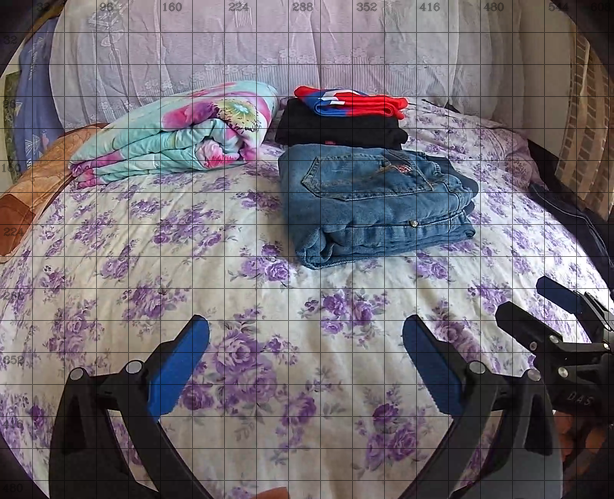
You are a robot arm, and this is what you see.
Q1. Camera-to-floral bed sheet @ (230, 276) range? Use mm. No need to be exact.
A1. That's 175 mm.

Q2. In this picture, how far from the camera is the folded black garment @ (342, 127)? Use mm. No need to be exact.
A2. It's about 437 mm away.

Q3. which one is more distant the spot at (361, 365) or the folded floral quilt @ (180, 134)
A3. The folded floral quilt @ (180, 134).

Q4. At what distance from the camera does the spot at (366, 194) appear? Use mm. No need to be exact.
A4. I'd estimate 212 mm.

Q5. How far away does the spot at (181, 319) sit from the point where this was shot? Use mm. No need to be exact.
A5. Depth: 142 mm.

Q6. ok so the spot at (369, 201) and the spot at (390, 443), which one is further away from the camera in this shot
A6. The spot at (369, 201), I'd say.

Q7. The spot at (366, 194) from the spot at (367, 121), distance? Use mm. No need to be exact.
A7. Around 337 mm.

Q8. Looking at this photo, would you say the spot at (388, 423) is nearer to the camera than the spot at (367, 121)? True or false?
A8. True.

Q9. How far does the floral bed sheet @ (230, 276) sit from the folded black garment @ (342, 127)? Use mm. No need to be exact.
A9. About 405 mm.

